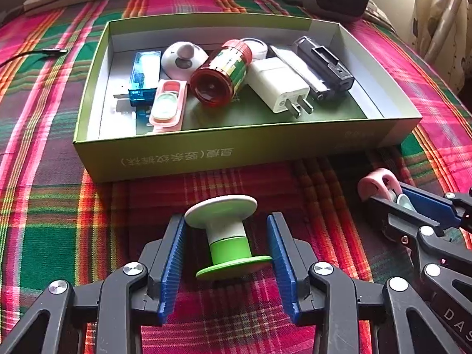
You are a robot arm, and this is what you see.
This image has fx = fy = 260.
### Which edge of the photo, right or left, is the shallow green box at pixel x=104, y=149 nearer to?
left

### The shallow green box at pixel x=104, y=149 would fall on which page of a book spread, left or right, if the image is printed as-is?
left

